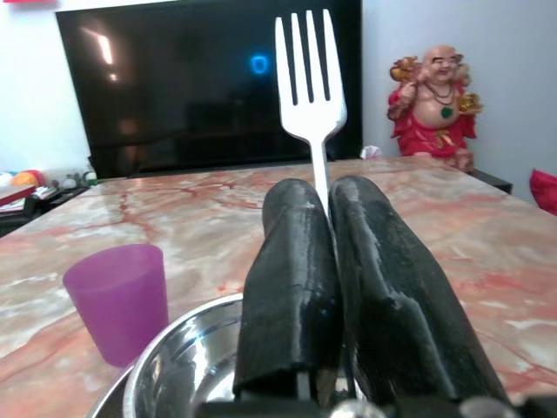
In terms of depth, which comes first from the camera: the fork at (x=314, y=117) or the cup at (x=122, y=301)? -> The nearer one is the fork.
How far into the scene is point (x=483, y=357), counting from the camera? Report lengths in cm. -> It's about 7.1 cm away.
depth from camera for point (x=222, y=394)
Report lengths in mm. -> Around 232 mm.
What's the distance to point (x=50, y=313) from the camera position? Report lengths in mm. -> 374 mm from the camera.
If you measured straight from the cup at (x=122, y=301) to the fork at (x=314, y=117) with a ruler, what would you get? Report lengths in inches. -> roughly 8.3 in
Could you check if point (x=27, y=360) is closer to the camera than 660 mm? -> yep
